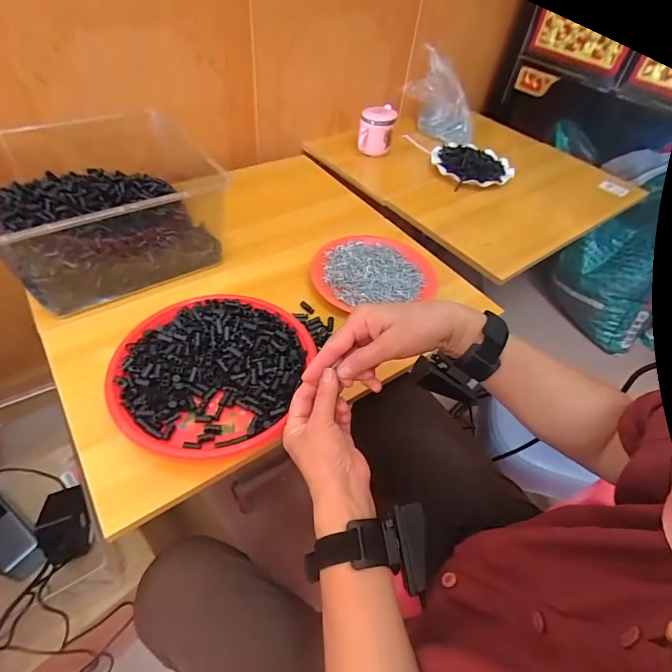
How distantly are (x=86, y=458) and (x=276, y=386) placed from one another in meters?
0.211

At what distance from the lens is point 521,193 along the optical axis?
0.932 m

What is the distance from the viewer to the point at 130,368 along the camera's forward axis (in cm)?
47.1

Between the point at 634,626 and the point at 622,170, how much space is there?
4.340ft

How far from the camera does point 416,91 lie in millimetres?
1016

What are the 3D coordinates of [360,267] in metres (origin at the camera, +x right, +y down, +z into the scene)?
(0.040, -0.109, 0.641)

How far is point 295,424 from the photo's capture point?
39.4 cm

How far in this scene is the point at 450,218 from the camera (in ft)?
2.581

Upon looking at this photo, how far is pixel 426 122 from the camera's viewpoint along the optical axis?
1.068 meters

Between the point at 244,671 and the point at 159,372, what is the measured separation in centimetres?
31.3

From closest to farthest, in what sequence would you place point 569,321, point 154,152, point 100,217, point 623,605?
point 623,605
point 100,217
point 154,152
point 569,321

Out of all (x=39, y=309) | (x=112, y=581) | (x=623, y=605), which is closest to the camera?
(x=623, y=605)

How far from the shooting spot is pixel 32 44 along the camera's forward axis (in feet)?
2.065

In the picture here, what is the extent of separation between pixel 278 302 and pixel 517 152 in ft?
2.719

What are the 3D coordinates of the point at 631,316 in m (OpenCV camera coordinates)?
(0.914, -0.059, 1.244)

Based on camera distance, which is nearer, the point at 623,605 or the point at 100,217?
the point at 623,605

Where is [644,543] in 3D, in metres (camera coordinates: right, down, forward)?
(0.187, 0.126, 0.243)

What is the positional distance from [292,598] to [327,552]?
0.149 meters

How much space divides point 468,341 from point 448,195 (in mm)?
602

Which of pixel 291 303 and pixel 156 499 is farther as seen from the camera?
pixel 291 303

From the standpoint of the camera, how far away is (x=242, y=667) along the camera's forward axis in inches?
14.93

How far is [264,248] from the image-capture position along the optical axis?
0.692 m
